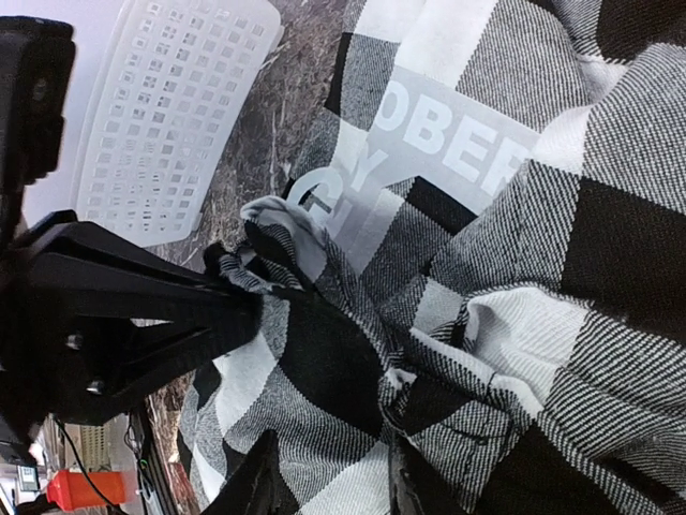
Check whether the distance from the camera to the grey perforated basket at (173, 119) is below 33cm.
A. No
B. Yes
B
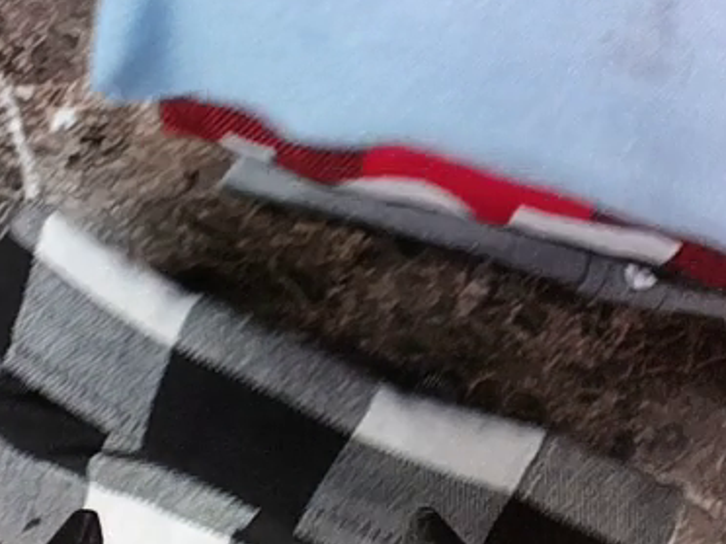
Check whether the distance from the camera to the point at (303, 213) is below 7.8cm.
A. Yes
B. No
B
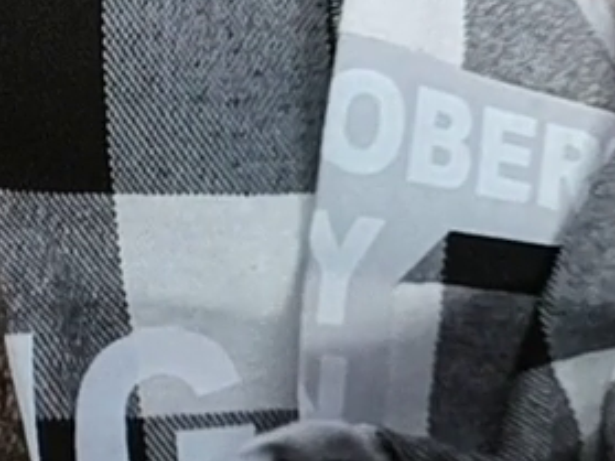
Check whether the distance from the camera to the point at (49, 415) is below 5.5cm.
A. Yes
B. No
B
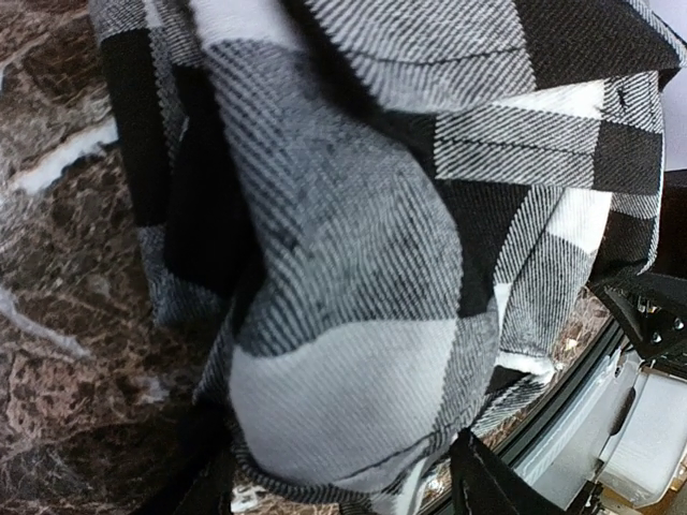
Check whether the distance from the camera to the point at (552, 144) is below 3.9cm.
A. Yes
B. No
B
